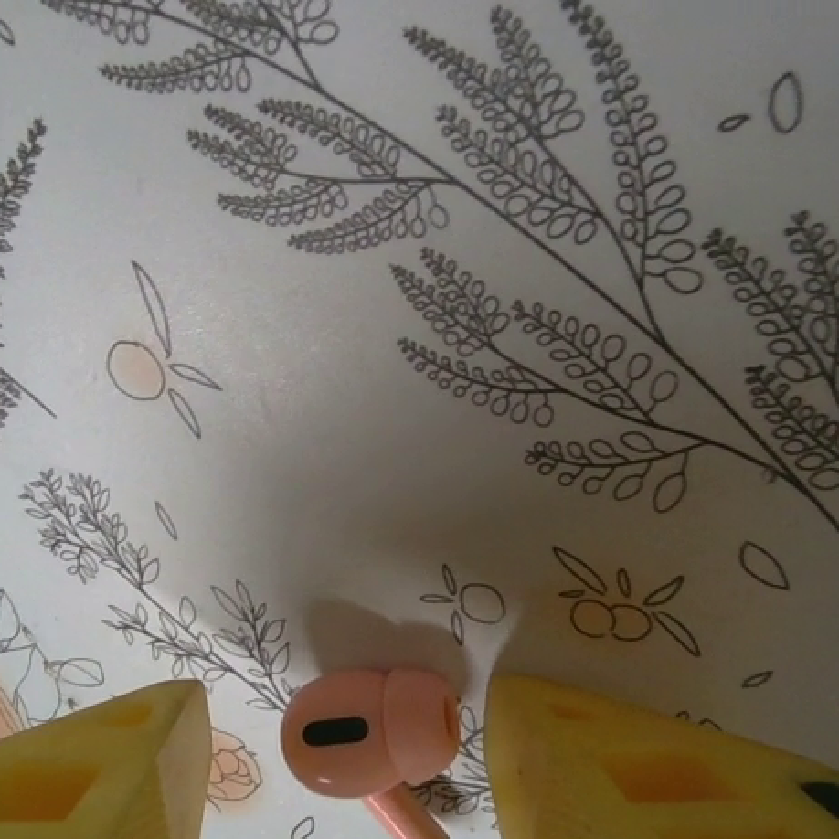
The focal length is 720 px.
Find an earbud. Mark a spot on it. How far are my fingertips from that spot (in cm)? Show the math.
Where the fingertips would meet: at (348, 710), depth ≈ 9.3 cm
Earbud: at (368, 735), depth ≈ 8.9 cm
Ahead = object depth − fingertip depth = 8.9 − 9.3 = -0.4 cm
Right of the fingertips ≈ 0.2 cm
Down from the fingertips ≈ 0.1 cm
Total distance = √(ahead² + right² + down²) = √((-0.4)² + 0.2² + 0.1²) = 0.5 cm
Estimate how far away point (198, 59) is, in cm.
7.4
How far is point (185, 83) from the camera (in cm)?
7.6
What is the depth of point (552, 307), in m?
0.072
